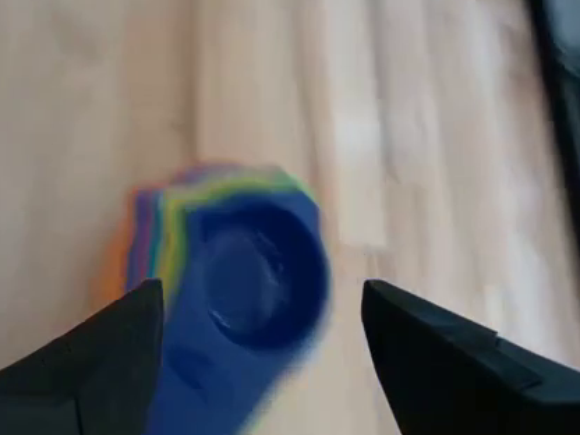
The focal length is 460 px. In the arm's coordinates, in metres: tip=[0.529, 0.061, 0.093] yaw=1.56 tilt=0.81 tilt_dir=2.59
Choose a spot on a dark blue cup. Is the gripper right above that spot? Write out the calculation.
Dark blue cup: pixel (258, 279)
Spot straight below the gripper: (213, 307)
Offset right in the image ≈ 0.019 m
Offset up in the image ≈ 0.011 m
Image right, in the arm's axes = (cos(yaw), sin(yaw)) = (cos(1.56), sin(1.56)) = (0.011, 1.000)
Image up, in the arm's axes = (-sin(yaw), cos(yaw)) = (-1.000, 0.011)
Move = offset right × image right + offset up × image up = 0.019 × (0.011, 1.000) + 0.011 × (-1.000, 0.011) = (-0.011, 0.019) m
Goal = tip + move = (0.529, 0.061) + (-0.011, 0.019) = (0.518, 0.080) m
Length of the move = √((-0.011)² + 0.019²) = 0.022 m
Lined up (within 0.02 m)? 0.022 ≥ 0.02, so no
